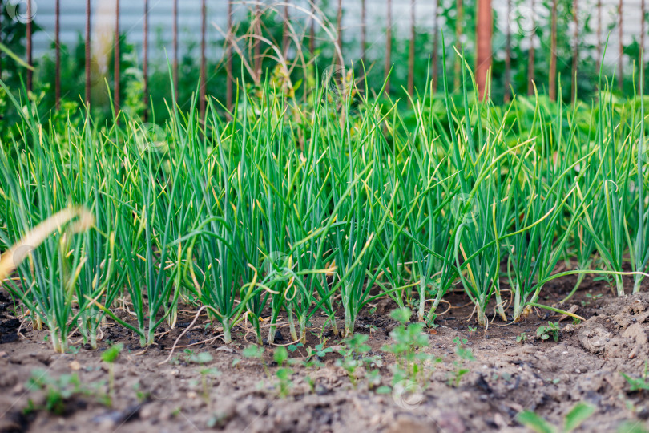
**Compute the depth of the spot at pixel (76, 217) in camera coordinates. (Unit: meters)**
Roughly 0.779 m

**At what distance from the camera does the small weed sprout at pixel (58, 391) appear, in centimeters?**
Roughly 60.8 cm

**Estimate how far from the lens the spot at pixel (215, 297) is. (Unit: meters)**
Roughly 0.822 m

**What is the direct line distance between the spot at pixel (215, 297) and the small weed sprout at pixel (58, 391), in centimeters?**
Roughly 25.0 cm

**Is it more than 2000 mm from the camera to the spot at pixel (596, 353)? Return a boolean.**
False

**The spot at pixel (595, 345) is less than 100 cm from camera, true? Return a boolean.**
True

